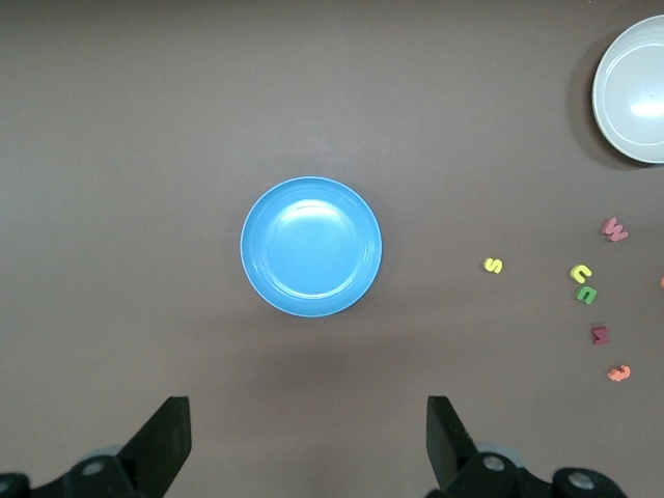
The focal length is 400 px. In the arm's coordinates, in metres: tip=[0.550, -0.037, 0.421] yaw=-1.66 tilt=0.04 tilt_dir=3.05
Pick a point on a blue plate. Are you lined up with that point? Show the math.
Blue plate: at (309, 243)
Spot straight below the gripper: (328, 260)
Offset right in the picture ≈ -0.026 m
Offset up in the picture ≈ 0.025 m
Picture right, in the arm's axes = (cos(yaw), sin(yaw)) = (cos(-1.66), sin(-1.66)) = (-0.089, -0.996)
Picture up, in the arm's axes = (-sin(yaw), cos(yaw)) = (0.996, -0.089)
Move = offset right * picture right + offset up * picture up = -0.026 * (-0.089, -0.996) + 0.025 * (0.996, -0.089) = (0.027, 0.024) m
New position = tip + move = (0.550, -0.037) + (0.027, 0.024) = (0.577, -0.013) m
Distance to move = sqrt(0.027^2 + 0.024^2) = 0.036 m
Lined up (within 0.02 m)? 0.036 >= 0.02, so no
